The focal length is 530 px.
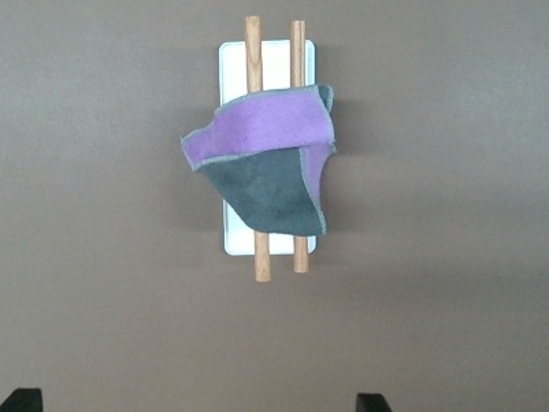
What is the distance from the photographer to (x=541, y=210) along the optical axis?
63.6cm

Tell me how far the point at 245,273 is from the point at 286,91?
240mm

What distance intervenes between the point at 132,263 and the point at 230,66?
0.839ft

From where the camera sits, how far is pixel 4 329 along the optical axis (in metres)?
0.619

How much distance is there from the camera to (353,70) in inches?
23.98

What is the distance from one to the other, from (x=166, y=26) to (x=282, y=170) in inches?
9.29

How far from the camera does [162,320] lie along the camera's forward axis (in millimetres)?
629

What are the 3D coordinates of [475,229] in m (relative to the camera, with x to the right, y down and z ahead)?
(0.233, 0.028, 0.636)

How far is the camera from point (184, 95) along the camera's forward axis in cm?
60.2

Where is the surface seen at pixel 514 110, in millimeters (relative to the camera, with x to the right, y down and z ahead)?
(269, -108, 623)

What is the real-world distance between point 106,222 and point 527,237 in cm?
49.4

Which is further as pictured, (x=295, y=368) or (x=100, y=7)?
(x=295, y=368)

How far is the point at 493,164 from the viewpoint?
0.628 meters

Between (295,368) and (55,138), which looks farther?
(295,368)

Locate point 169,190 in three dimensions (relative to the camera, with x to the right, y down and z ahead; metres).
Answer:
(-0.124, -0.017, 0.613)

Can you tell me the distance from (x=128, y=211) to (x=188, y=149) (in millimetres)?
119

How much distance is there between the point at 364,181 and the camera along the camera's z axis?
2.046ft

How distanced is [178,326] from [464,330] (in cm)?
34.4

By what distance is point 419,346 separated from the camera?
0.647 m

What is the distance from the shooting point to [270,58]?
0.598 meters
